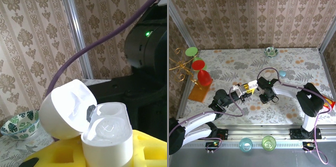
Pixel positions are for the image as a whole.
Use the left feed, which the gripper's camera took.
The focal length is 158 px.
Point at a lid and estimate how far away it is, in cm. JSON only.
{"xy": [68, 113], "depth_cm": 6.1}
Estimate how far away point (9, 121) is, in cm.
52.6
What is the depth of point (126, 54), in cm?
18.6
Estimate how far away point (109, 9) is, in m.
0.727
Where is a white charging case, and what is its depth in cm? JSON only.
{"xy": [107, 142], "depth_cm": 5.7}
